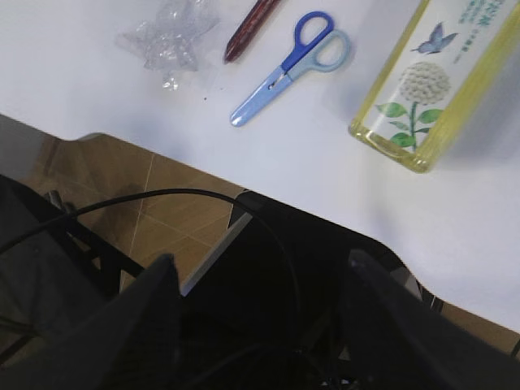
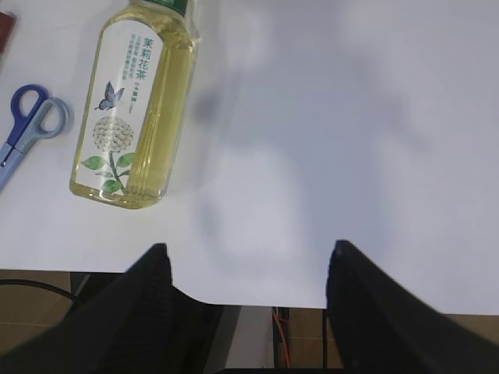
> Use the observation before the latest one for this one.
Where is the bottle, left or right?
right
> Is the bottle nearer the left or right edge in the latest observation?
left
